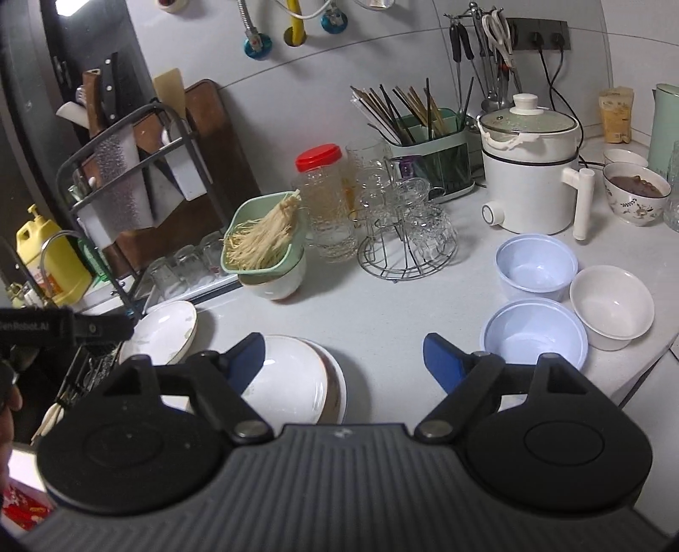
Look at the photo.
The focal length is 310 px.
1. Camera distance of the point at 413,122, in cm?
Around 57.4cm
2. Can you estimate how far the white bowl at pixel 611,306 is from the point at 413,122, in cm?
Around 48.3cm
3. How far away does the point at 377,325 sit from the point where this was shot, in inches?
Around 16.3in
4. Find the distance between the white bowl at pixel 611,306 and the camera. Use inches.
Around 11.4in
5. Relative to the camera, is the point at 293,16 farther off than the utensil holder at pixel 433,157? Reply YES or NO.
NO
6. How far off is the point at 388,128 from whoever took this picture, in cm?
Around 53.0cm
